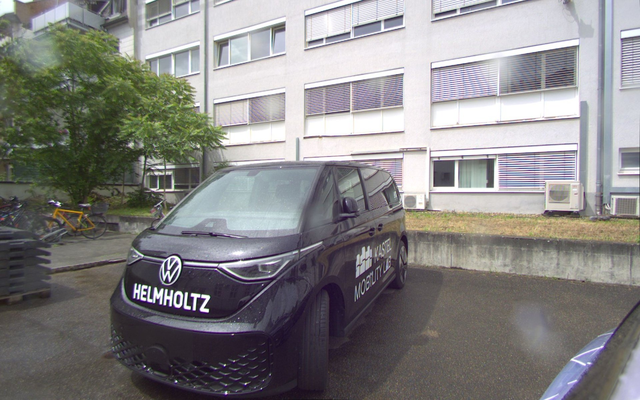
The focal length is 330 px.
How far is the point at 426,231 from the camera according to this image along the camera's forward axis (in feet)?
22.2

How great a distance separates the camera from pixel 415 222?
810cm

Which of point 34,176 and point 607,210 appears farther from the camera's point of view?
point 34,176

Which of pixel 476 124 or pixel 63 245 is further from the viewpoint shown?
pixel 476 124

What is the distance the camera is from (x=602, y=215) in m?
8.88

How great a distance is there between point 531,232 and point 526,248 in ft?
1.80

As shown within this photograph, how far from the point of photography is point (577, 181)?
963cm

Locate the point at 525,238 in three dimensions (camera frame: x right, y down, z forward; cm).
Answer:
(380, 74, 600)

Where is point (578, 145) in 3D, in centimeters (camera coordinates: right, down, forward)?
(791, -147, 995)

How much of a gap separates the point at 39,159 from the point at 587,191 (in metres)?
18.9

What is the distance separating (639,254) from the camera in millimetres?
5267

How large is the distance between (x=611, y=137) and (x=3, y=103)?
1843cm

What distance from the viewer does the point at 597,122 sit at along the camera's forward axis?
9736 millimetres

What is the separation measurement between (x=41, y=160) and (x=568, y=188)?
61.4ft

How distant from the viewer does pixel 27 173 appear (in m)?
12.9

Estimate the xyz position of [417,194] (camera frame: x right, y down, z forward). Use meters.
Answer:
(3.63, -0.05, 11.77)

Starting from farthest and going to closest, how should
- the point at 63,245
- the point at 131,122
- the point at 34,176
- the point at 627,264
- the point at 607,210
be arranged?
the point at 34,176
the point at 131,122
the point at 607,210
the point at 63,245
the point at 627,264

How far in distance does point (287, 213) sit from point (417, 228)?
3662 millimetres

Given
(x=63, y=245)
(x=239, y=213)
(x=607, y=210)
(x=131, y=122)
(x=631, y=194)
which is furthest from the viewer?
(x=131, y=122)

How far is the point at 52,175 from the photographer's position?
13409 millimetres

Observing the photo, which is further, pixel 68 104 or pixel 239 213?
pixel 68 104

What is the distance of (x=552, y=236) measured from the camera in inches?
232

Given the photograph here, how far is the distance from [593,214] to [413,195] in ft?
16.8
